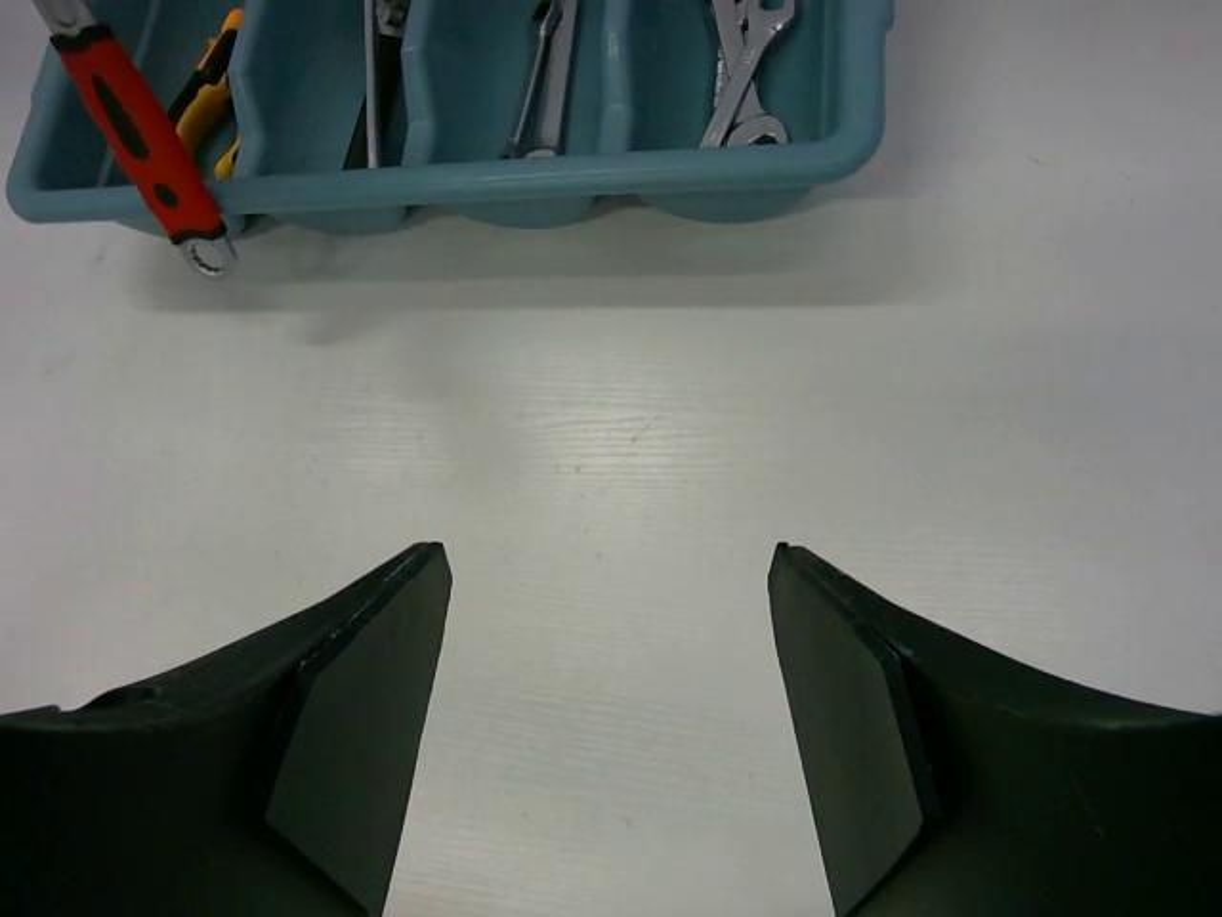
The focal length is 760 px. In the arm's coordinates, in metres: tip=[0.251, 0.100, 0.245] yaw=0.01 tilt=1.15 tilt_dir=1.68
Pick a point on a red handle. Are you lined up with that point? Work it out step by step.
Red handle: at (123, 115)
Spot straight below the gripper: (723, 627)
Gap right in the picture ≈ -0.268 m
Gap up in the picture ≈ 0.242 m
Picture right, in the arm's axes = (cos(yaw), sin(yaw)) = (cos(0.01), sin(0.01)) = (1.000, 0.010)
Picture up, in the arm's axes = (-sin(yaw), cos(yaw)) = (-0.010, 1.000)
Move = gap right × picture right + gap up × picture up = -0.268 × (1.000, 0.010) + 0.242 × (-0.010, 1.000) = (-0.270, 0.239) m
Target = tip + move = (0.251, 0.100) + (-0.270, 0.239) = (-0.019, 0.339) m
Distance to move = √((-0.270)² + 0.239²) = 0.361 m
Lined up (within 0.02 m)? 0.361 ≥ 0.02, so no
